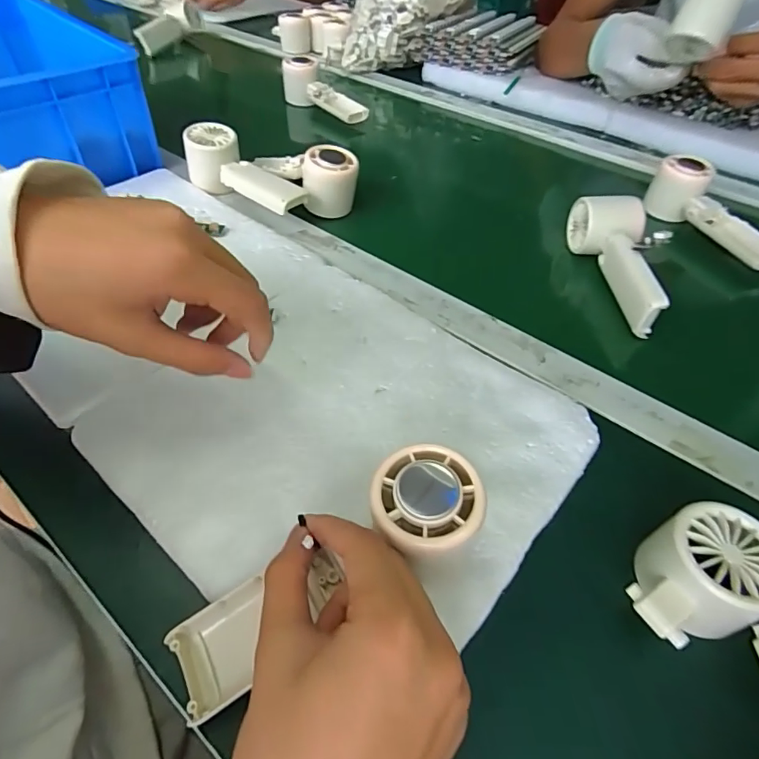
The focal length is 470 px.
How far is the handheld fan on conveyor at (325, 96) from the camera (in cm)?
69.6
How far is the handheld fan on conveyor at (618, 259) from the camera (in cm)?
42.9
